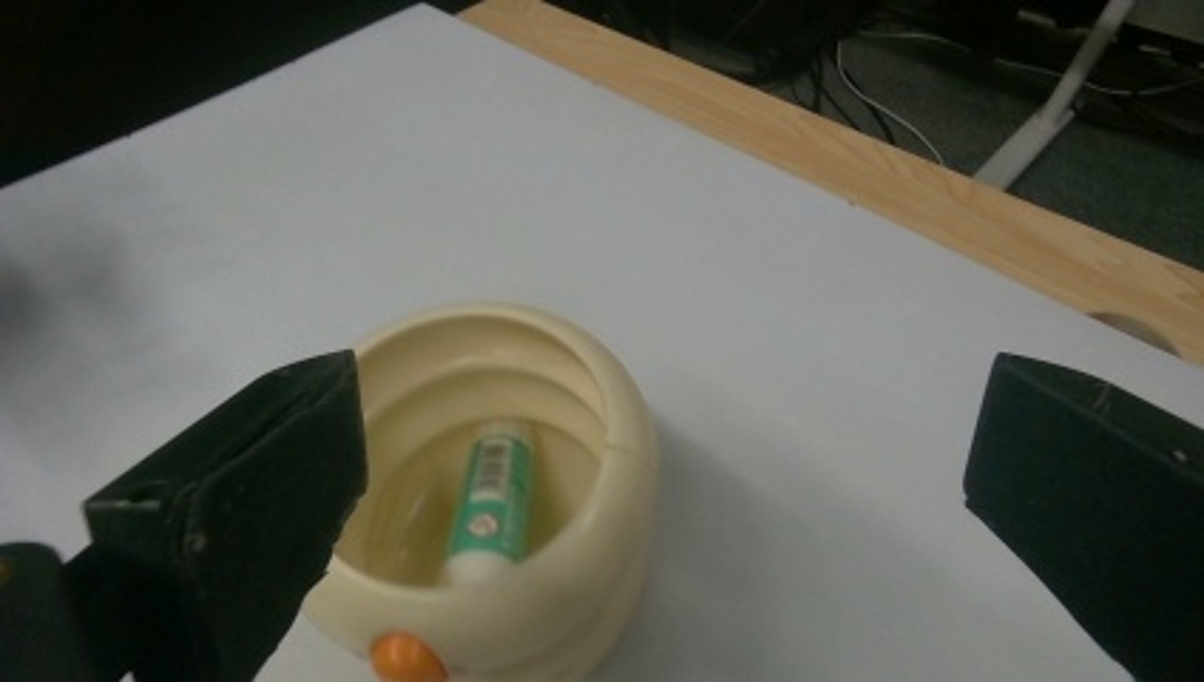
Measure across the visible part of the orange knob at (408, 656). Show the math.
Physical span ~ 1.4 cm
Endpoints: (370, 656), (435, 656)
Span in the image = 435 - 370 = 65 px
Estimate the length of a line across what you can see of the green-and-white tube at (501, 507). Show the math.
Physical span ~ 2.3 cm
Endpoints: (462, 502), (529, 511)
Span in the image = sqrt((529 - 462)**2 + (511 - 502)**2) = 68 px
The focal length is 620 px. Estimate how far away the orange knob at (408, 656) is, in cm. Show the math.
Distance = focal length * physical span / span in the image = 620 * 1.4 / 65 = 13.4 cm
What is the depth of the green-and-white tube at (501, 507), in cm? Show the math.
Distance = focal length * physical span / span in the image = 620 * 2.3 / 68 = 21.0 cm
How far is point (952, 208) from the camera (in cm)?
38.0
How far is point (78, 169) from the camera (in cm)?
39.1
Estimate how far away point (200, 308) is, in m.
0.317
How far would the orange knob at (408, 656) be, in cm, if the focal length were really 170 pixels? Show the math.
Distance = focal length * physical span / span in the image = 170 * 1.4 / 65 = 3.7 cm
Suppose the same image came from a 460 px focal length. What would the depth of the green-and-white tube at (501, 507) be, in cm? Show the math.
Distance = focal length * physical span / span in the image = 460 * 2.3 / 68 = 15.6 cm
